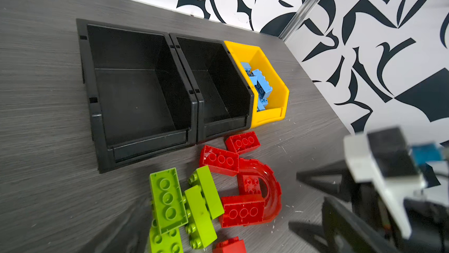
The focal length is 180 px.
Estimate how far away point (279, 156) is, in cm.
39.6
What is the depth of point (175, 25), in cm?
49.0
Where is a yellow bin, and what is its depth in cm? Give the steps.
Pixel: (248, 53)
Edges: (250, 45), (273, 121)
Size in pixels = √((273 - 250)² + (121 - 45)²) = 79 px
True size ≈ 19.1 cm
Distance = focal length × true size / size in pixels = 180 × 19.1 / 79 = 43.5 cm
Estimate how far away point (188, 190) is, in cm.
23.1
